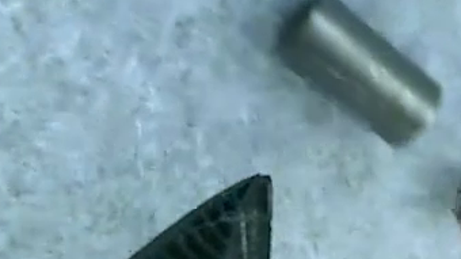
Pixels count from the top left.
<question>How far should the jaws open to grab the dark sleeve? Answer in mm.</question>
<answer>approx. 17 mm</answer>
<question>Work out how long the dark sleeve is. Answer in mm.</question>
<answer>approx. 40 mm</answer>
